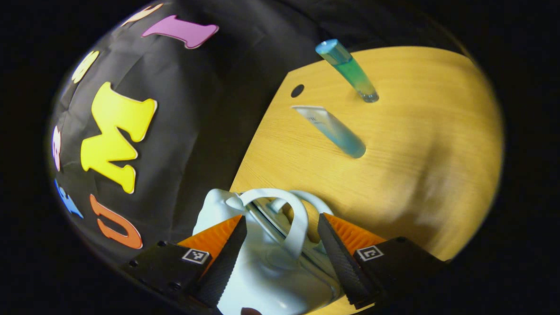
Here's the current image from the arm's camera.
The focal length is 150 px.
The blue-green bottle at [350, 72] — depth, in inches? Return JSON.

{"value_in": 6.2}

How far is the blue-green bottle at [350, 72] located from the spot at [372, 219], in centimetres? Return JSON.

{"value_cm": 21.9}

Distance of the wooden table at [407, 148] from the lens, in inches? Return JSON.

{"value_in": 5.5}

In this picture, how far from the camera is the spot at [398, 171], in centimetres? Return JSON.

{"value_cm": 14.3}

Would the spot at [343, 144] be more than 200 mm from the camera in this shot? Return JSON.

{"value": false}

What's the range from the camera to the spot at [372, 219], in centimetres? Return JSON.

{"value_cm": 14.5}

